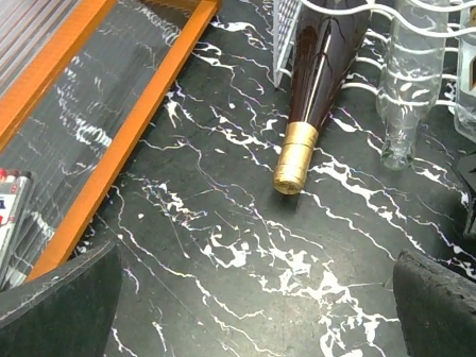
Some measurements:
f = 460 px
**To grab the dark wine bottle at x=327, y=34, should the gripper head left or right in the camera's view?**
Right.

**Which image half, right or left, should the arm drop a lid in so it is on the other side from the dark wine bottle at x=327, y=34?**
Left.

